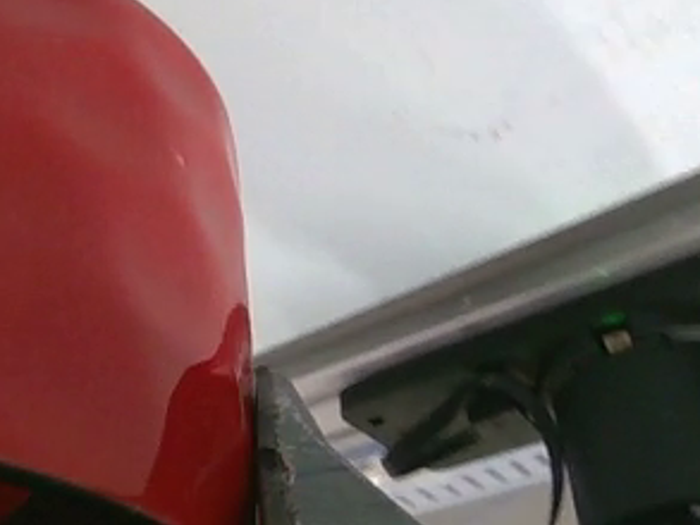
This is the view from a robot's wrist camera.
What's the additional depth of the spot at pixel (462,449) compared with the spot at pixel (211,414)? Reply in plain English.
About 27.2 centimetres further away.

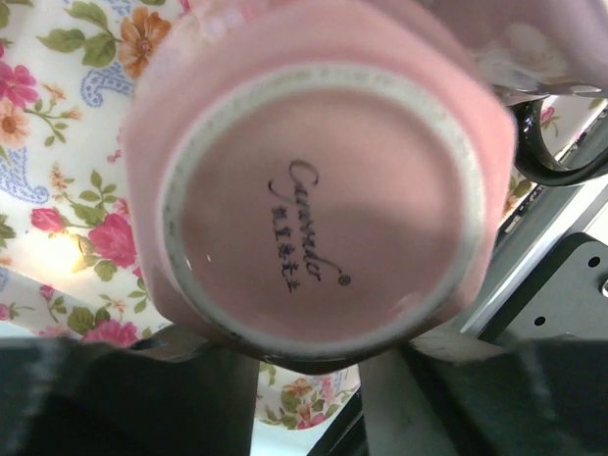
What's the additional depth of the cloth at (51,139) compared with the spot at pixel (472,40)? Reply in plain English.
About 5.7 centimetres further away.

